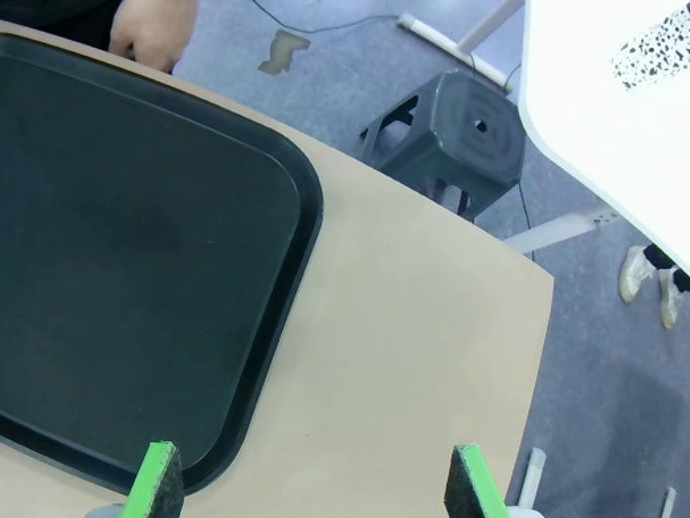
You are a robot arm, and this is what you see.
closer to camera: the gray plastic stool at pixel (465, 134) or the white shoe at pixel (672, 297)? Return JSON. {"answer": "gray plastic stool"}
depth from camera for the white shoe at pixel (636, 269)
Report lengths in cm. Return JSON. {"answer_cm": 166.3}
